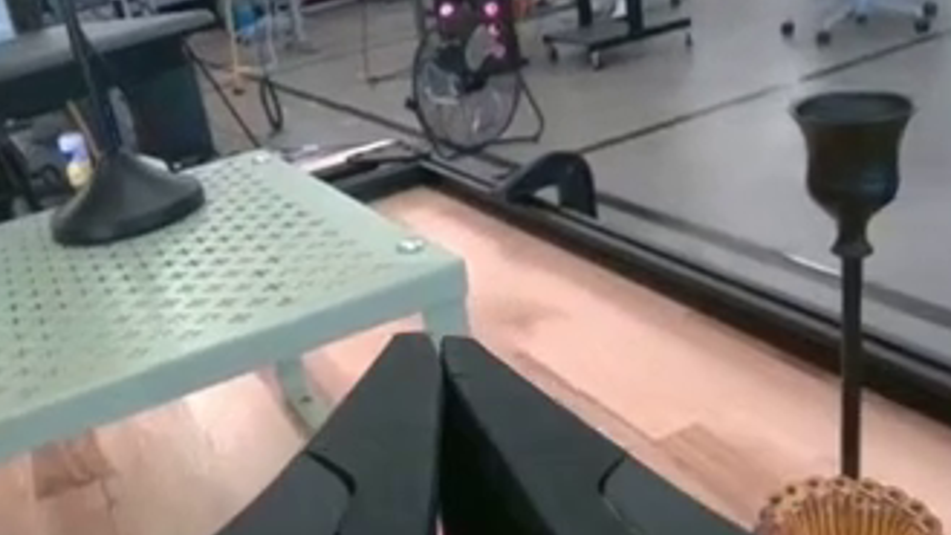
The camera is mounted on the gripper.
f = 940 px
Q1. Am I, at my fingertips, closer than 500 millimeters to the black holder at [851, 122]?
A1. yes

